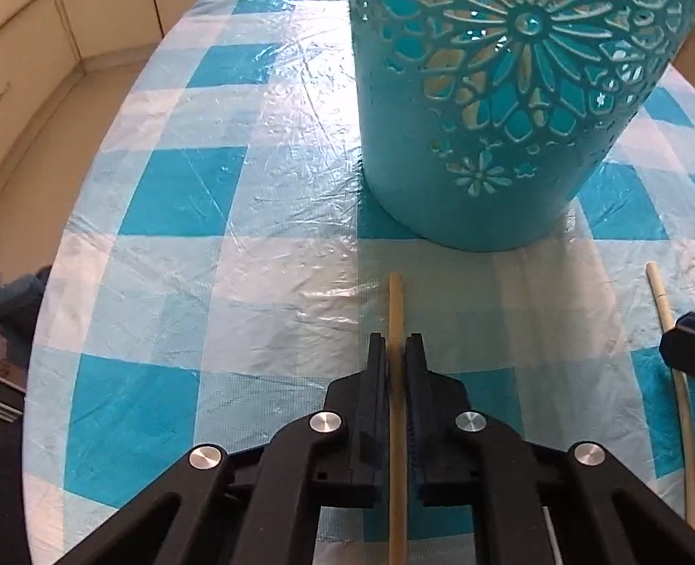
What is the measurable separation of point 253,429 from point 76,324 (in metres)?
0.090

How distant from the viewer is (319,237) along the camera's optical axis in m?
0.155

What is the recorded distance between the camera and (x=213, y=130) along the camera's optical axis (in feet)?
0.619

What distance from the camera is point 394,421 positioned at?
120 mm

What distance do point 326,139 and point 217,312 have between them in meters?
0.101

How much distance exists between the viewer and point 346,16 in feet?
0.828

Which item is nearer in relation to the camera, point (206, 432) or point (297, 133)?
point (206, 432)

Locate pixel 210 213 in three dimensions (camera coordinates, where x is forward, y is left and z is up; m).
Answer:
(0.162, 0.061, 0.029)

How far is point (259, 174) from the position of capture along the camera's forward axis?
0.567 feet

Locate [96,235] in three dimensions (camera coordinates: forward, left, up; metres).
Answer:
(0.156, 0.121, 0.019)

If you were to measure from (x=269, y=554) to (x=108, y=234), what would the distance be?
0.524 feet

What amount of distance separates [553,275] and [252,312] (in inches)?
4.77

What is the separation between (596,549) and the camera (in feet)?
0.141

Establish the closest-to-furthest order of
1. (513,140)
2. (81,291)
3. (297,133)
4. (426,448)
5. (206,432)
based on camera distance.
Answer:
(426,448)
(513,140)
(206,432)
(81,291)
(297,133)

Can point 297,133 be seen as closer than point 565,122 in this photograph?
No

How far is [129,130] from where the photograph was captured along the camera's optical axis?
192 mm

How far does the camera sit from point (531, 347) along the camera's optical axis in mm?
130

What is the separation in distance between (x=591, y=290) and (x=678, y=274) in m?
0.062

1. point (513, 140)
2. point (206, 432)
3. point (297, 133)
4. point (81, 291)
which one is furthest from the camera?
point (297, 133)

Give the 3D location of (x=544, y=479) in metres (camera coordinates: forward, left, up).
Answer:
(0.066, -0.040, -0.043)

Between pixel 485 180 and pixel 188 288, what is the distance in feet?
0.382

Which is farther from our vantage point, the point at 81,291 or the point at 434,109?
the point at 81,291

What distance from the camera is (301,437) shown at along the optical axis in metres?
0.079
